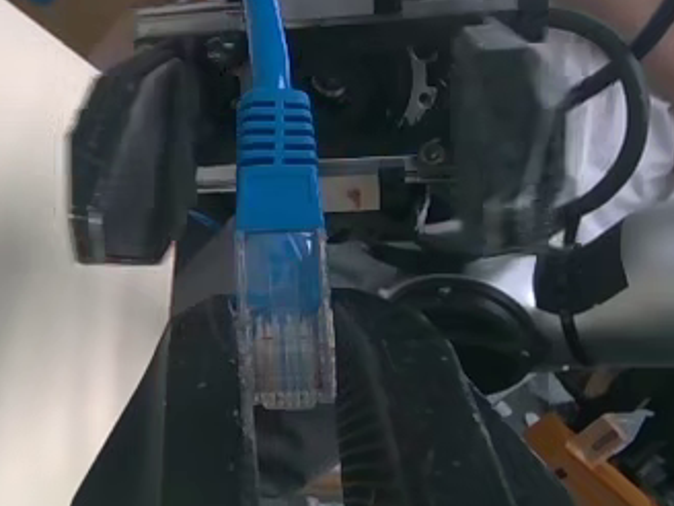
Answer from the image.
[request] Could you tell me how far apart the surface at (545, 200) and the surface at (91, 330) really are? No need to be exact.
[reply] 29 centimetres
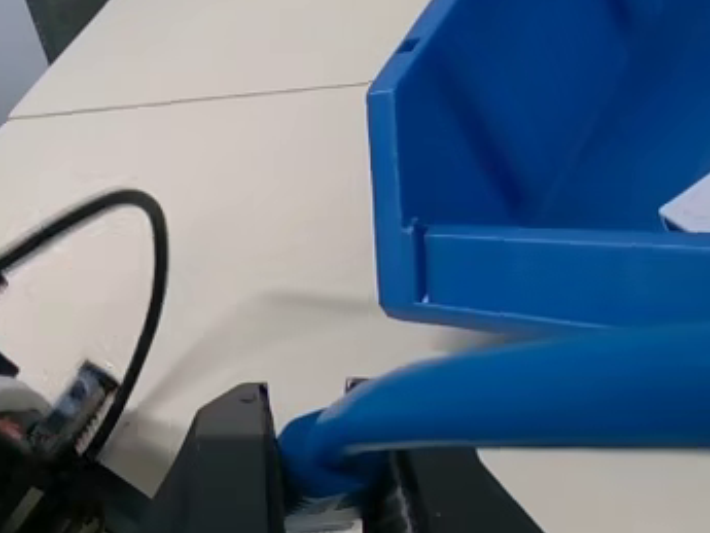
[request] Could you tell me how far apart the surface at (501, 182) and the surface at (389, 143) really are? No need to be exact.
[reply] 5 centimetres
